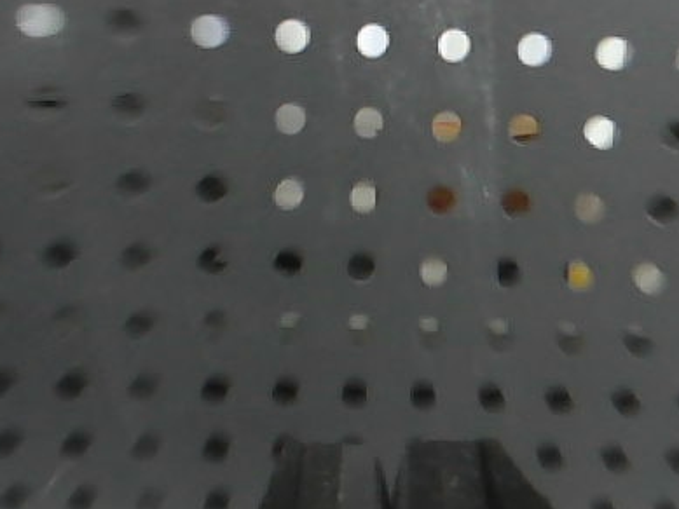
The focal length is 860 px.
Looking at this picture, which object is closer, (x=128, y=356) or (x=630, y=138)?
(x=630, y=138)

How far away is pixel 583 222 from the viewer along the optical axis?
18.2 centimetres

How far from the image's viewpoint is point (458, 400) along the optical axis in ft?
0.65

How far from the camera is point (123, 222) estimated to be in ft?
0.60

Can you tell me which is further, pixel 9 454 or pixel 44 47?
pixel 9 454

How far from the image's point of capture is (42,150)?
17.9cm

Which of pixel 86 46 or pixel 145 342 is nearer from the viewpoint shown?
pixel 86 46

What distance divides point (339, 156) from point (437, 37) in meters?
0.03

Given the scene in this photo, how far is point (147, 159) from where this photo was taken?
179 millimetres

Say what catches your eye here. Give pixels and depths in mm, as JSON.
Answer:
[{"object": "pegboard", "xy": [618, 323], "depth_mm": 191}]

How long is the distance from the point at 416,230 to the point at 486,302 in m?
0.02

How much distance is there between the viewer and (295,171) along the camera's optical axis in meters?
0.18

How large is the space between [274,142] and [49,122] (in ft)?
0.15

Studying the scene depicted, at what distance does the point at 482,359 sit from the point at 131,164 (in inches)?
3.44

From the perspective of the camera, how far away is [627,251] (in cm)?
18.4

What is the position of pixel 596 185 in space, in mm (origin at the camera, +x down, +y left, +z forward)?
(-14, -54, 179)

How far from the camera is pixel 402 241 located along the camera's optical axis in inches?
7.26

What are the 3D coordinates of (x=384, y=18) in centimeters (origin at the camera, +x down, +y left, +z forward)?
(-4.6, -0.9, 16.8)
